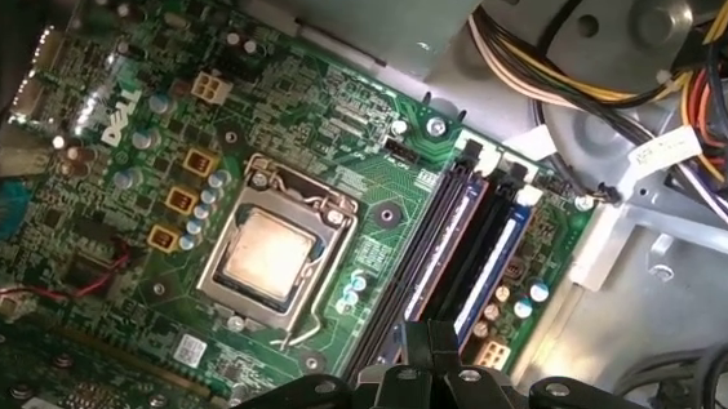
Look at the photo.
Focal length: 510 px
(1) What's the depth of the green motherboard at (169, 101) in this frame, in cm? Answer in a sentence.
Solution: In camera coordinates, the green motherboard at (169, 101) has a depth of 21.5 centimetres.
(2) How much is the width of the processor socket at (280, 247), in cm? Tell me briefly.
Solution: The processor socket at (280, 247) is approximately 5.0 centimetres in width.
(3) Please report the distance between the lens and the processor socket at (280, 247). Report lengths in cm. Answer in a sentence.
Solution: The camera is separated from the processor socket at (280, 247) by 21.7 centimetres.
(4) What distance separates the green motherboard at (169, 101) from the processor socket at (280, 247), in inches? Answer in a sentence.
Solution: The vector from the green motherboard at (169, 101) to the processor socket at (280, 247) has a length of 3.1 inches.
